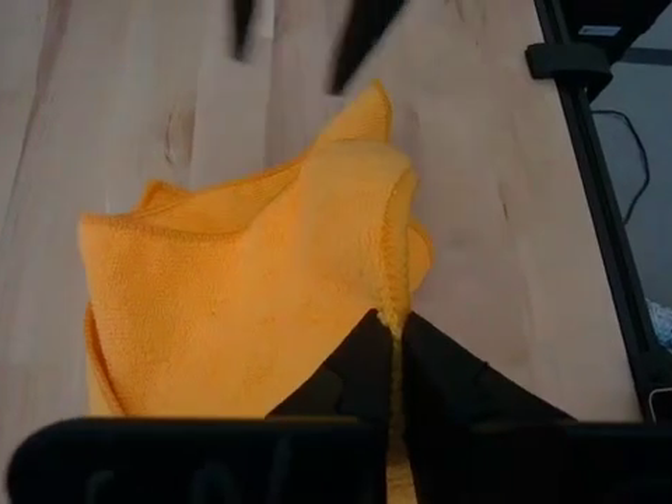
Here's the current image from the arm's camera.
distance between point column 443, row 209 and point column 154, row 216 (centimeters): 15.7
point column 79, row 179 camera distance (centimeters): 24.7
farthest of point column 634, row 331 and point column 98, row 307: point column 634, row 331
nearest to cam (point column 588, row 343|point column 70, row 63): point column 588, row 343
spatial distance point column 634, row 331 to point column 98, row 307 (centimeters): 27.7
